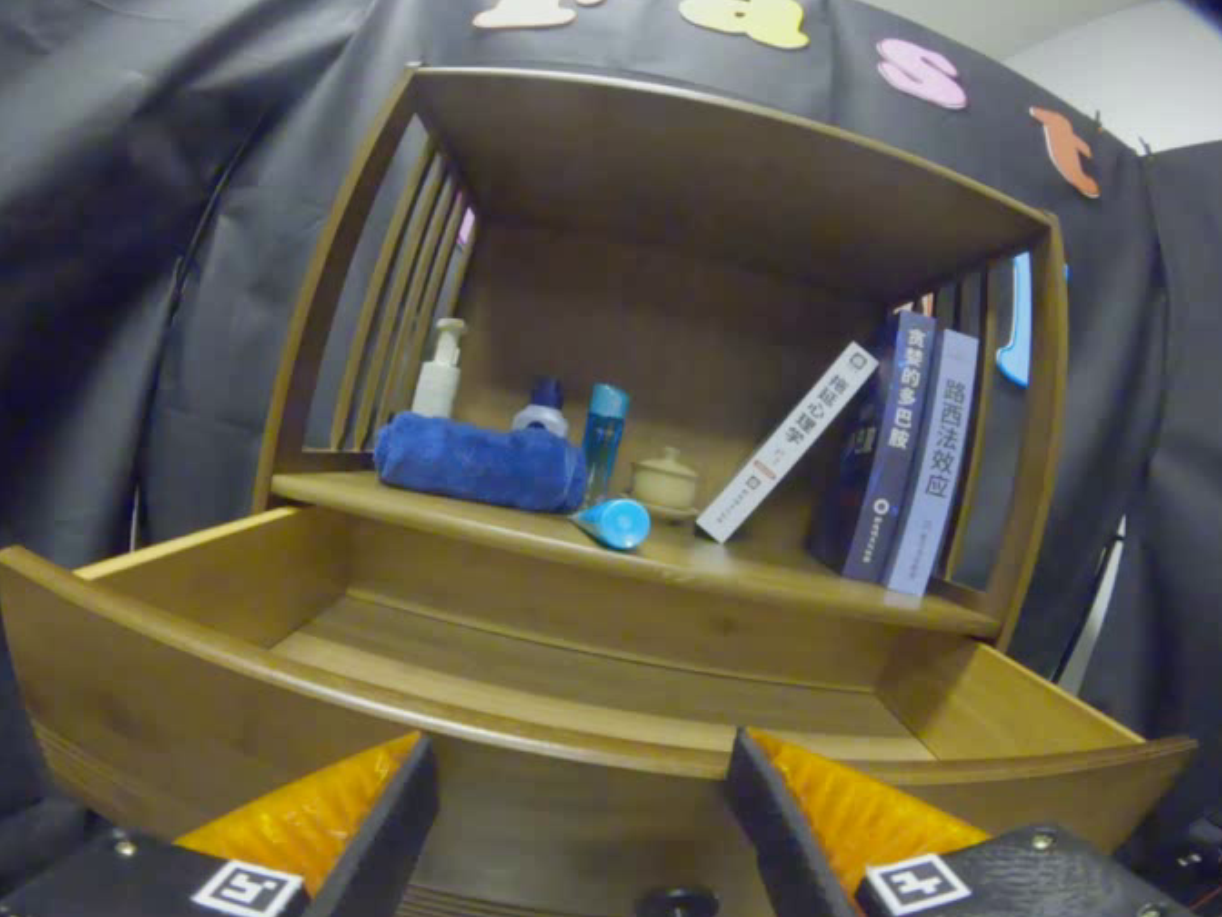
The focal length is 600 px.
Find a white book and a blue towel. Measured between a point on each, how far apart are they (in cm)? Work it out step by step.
White book: at (817, 412), depth ≈ 51.3 cm
Blue towel: at (444, 457), depth ≈ 42.9 cm
Gap across the image ≈ 32.1 cm
Depth gap = 51.3 − 42.9 = 8.4 cm
Total distance = √(gap across the image² + depth gap²) = √(32.1² + 8.4²) = 33.2 cm
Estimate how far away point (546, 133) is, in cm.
42.3
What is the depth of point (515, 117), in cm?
39.8
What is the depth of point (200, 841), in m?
0.075
